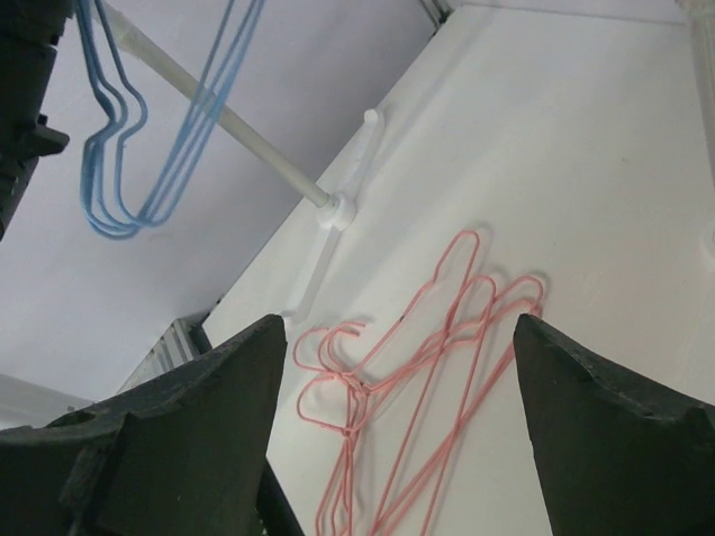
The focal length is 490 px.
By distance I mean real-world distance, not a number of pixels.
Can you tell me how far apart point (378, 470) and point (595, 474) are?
1.488ft

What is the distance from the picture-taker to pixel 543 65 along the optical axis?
0.613 meters

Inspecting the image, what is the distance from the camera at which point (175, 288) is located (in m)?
0.883

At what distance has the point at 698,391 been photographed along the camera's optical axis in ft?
1.100

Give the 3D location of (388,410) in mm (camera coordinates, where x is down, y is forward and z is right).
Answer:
(156, 528, 35)

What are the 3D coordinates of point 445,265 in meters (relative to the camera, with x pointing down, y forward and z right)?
(-0.003, 0.568, 0.105)

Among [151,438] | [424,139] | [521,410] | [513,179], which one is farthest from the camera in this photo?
[424,139]

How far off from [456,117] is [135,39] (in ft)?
1.318

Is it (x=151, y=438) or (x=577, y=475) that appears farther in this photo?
(x=577, y=475)

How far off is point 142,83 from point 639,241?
67.7 centimetres

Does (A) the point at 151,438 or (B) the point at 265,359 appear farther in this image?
(B) the point at 265,359

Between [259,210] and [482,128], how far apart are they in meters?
0.435

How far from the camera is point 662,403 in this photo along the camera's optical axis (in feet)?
0.250

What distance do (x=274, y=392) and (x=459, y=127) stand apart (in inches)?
23.63

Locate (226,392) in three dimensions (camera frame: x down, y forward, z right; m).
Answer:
(0.025, 0.100, -0.026)

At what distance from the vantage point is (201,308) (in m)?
0.927

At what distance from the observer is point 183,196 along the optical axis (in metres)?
0.816

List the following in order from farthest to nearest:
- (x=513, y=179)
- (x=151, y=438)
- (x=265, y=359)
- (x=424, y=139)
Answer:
(x=424, y=139), (x=513, y=179), (x=265, y=359), (x=151, y=438)

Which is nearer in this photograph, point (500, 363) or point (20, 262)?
point (500, 363)

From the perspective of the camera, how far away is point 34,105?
25.3 cm

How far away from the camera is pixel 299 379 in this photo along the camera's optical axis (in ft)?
2.101

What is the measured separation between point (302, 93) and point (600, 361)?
80.5 centimetres

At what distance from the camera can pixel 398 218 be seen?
660 mm
